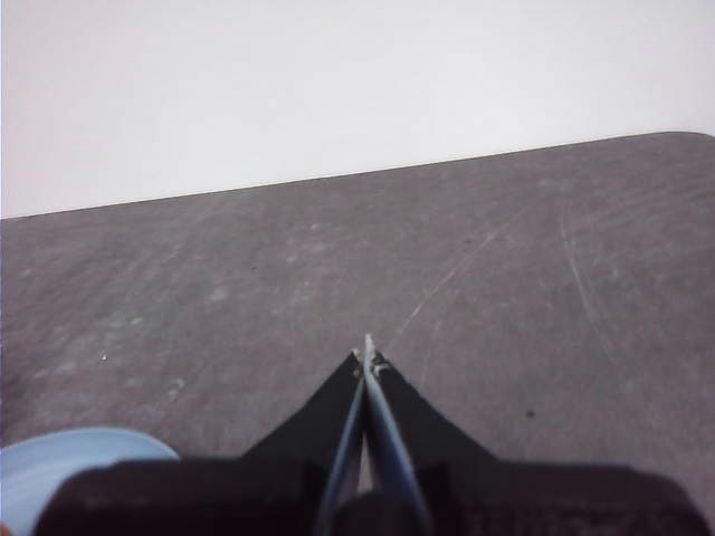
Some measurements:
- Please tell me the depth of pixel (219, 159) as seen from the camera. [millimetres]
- Maybe 776 millimetres.
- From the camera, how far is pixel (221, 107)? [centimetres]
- Roughly 74.1 centimetres from the viewpoint.
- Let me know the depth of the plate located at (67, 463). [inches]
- The depth is 11.8 inches.
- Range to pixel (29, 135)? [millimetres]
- Roughly 760 millimetres from the viewpoint.
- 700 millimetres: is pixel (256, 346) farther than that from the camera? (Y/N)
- N
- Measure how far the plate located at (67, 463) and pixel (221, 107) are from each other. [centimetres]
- Straight line: 56.5 centimetres.
